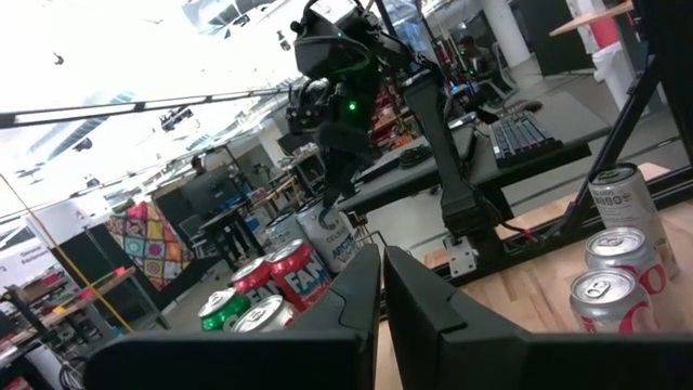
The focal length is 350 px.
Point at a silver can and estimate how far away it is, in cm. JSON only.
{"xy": [619, 247], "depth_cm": 36.8}
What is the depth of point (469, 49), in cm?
454.9
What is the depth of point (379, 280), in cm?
8.1
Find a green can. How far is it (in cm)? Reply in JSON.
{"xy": [227, 304], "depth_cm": 41.6}
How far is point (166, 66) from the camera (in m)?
3.956
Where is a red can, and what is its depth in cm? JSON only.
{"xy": [299, 271], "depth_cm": 46.1}
